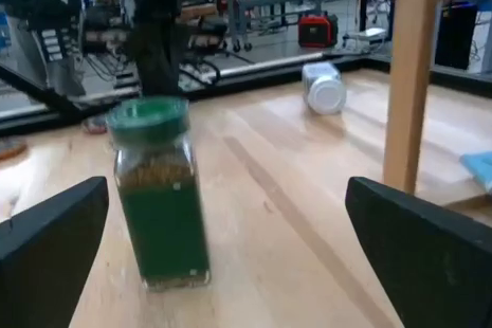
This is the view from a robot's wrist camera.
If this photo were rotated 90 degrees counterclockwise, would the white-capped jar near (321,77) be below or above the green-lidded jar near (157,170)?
above
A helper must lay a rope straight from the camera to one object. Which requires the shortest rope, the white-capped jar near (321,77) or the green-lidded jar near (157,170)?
the green-lidded jar
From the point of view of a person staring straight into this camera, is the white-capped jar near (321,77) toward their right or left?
left
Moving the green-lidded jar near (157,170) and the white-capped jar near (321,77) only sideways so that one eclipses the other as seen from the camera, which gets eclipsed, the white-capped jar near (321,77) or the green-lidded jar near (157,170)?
the white-capped jar
